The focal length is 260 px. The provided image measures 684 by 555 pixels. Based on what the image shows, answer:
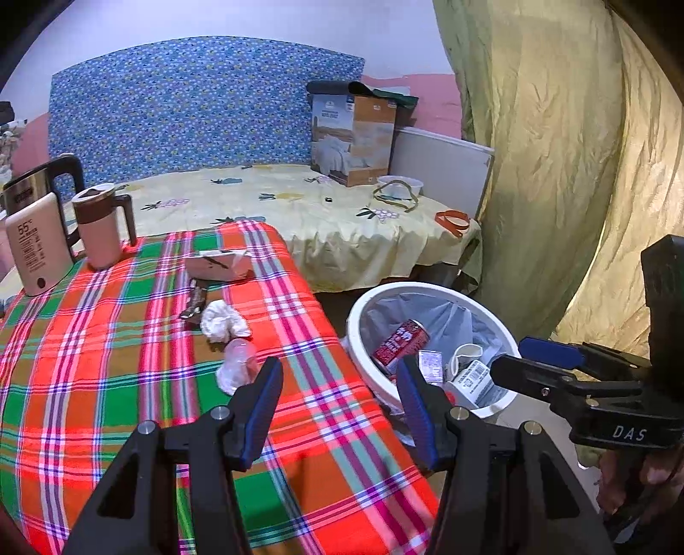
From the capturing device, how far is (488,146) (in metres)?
0.909

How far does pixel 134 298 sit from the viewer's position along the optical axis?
0.907 ft

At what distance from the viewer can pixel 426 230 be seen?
0.858m

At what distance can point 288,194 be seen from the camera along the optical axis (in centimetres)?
96.9

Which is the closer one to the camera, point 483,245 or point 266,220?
point 266,220

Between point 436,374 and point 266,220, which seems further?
point 266,220

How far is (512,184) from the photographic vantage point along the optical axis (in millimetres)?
794

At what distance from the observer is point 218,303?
0.241 m

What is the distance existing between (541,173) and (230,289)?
105.0 cm

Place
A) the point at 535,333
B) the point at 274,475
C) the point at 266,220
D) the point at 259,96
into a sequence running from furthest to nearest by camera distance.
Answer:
the point at 259,96
the point at 535,333
the point at 266,220
the point at 274,475

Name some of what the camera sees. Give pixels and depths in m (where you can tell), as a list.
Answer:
- cardboard box [351,137]: 1.102 m
- dark wrapper [193,299]: 0.286 m
- white trash bin [355,325]: 0.301 m
- thermos [36,243]
- plaid table [107,384]
- crumpled white tissue [222,320]: 0.236 m

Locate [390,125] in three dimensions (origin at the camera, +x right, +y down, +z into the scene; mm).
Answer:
(271, -888, 1164)

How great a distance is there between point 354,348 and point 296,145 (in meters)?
1.484

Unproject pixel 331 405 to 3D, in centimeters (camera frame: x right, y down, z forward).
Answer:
(-0.6, 9.7, 21.6)

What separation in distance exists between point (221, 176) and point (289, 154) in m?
0.458

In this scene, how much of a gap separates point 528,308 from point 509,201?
0.426 metres

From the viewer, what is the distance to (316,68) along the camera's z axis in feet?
3.668

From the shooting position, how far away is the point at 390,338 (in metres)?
0.379
